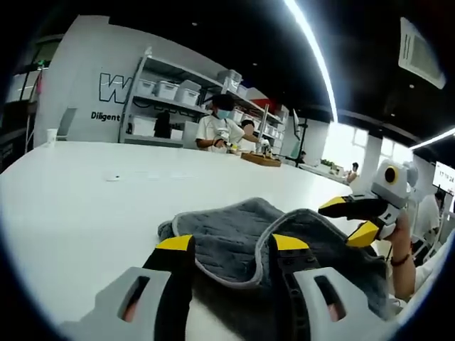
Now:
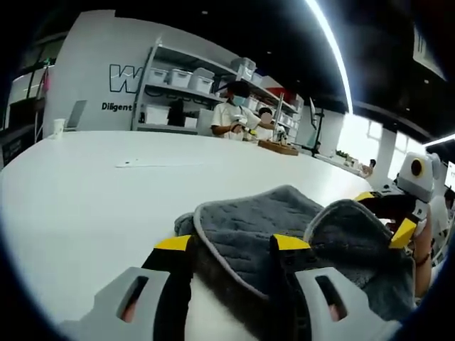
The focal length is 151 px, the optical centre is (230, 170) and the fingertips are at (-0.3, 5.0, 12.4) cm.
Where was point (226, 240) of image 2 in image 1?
[197, 242]
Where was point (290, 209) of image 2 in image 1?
[257, 218]
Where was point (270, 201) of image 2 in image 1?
[239, 211]
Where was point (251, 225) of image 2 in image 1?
[218, 231]
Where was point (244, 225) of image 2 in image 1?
[213, 231]
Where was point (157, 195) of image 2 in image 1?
[143, 205]
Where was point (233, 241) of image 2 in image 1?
[203, 243]
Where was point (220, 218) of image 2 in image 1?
[194, 225]
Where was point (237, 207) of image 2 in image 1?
[208, 217]
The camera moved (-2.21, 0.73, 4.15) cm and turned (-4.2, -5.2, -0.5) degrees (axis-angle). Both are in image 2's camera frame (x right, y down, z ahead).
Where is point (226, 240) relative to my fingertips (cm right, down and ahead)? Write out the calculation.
Match in image 1: (197, 242)
Lens distortion: too large to triangulate
Estimated depth: about 13.2 cm
Right of the camera: about -0.3 cm
Down from the camera: about 6.6 cm
Offset = (right, down, depth) - fingertips = (-0.3, 6.6, 13.2) - (-0.3, 5.0, 12.4) = (0.0, 1.6, 0.8) cm
Between the fingers? maybe
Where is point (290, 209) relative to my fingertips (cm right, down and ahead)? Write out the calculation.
Match in image 1: (257, 218)
Lens distortion: too large to triangulate
Estimated depth: about 22.3 cm
Right of the camera: about 9.7 cm
Down from the camera: about 6.2 cm
Offset = (right, down, depth) - fingertips = (9.7, 6.2, 22.3) - (-0.3, 5.0, 12.4) = (10.0, 1.2, 9.9) cm
Between the fingers? no
